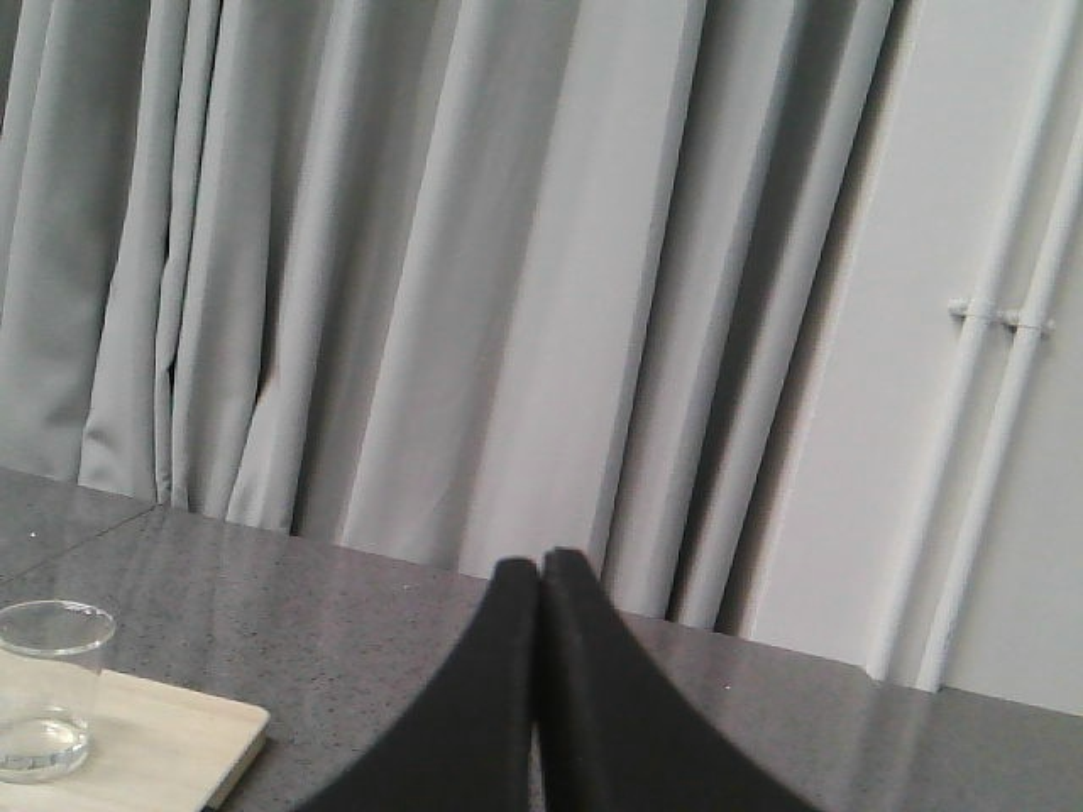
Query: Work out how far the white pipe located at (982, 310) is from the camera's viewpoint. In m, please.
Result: 0.723 meters.
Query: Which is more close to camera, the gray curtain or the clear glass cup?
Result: The clear glass cup.
